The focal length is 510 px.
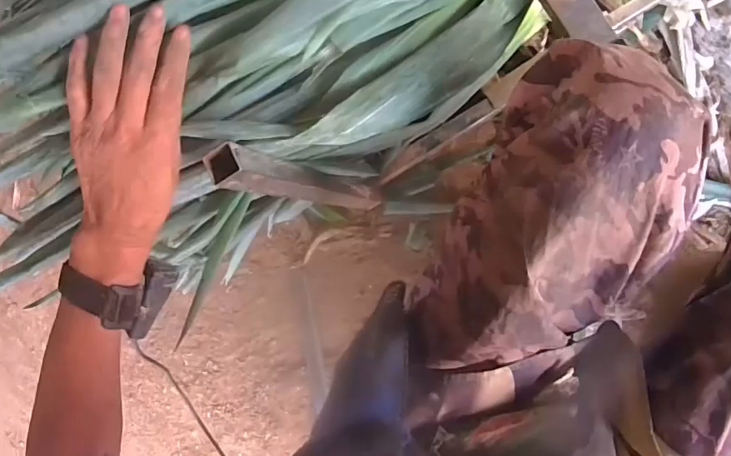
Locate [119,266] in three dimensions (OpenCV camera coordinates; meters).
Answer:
(-0.178, 0.032, 0.343)

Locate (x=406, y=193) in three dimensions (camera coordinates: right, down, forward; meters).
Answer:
(0.063, -0.054, 0.796)

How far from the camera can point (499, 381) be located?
1.361 feet

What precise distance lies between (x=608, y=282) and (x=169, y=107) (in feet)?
1.15

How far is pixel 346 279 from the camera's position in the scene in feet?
2.71

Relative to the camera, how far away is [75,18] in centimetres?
29.8

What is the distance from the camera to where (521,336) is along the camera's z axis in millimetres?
374

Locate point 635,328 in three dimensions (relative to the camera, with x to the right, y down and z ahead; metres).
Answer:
(0.433, 0.173, 0.731)

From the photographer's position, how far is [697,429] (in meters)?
0.35

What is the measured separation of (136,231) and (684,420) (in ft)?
1.56

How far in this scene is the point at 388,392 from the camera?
13.12 inches

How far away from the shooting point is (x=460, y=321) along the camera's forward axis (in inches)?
15.89

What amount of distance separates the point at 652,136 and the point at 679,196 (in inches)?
2.26

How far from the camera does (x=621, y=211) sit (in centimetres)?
30.8

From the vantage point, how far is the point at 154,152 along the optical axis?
32.4 centimetres

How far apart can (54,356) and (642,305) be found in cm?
77.9
